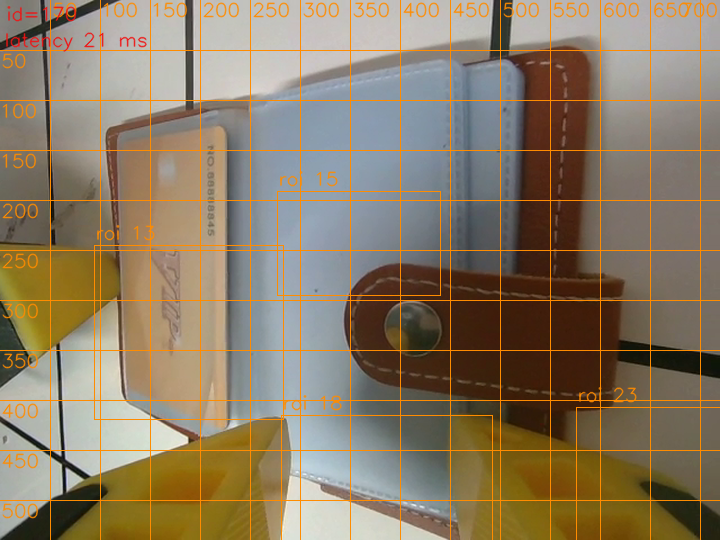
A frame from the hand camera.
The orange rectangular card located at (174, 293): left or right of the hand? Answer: Left.
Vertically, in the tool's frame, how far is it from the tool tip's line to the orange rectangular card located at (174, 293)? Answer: Up 7 millimetres.
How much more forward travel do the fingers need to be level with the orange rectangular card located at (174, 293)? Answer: Approx. 50 millimetres.
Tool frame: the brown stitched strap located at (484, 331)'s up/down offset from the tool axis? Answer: Up 31 millimetres.
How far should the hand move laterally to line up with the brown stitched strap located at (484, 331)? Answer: Right 19 millimetres.
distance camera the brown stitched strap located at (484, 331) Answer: Approx. 73 millimetres.
